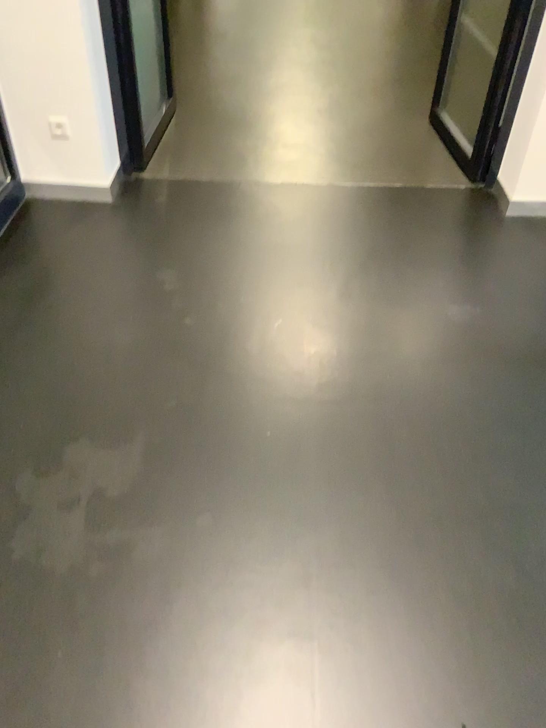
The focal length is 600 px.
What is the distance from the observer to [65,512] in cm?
162

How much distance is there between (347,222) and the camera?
9.41 ft

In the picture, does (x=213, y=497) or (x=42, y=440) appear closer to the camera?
(x=213, y=497)

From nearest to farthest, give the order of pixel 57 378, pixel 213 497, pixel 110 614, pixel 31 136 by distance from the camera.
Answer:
pixel 110 614
pixel 213 497
pixel 57 378
pixel 31 136

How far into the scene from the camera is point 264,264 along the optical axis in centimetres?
256

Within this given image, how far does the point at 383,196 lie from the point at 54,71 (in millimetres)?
1632

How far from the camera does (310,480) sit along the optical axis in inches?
68.2

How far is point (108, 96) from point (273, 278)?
3.81 feet

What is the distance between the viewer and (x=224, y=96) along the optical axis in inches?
160

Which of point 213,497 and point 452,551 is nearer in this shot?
point 452,551

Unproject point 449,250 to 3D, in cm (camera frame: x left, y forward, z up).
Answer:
(-78, 269, 50)

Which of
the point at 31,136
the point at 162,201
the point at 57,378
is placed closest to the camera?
the point at 57,378

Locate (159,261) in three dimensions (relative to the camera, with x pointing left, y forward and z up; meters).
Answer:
(0.49, 2.55, 0.42)

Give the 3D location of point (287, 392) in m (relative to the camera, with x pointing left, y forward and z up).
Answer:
(-0.04, 2.00, -0.10)

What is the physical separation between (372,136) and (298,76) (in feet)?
3.51

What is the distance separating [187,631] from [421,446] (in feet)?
2.84

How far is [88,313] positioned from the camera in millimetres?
2264

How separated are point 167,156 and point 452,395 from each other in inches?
88.6

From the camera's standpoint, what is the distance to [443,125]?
379cm

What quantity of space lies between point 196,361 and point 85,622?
94 centimetres

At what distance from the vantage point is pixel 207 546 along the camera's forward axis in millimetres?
1562

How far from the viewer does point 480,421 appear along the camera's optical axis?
1.92 m

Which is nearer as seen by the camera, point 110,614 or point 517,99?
point 110,614
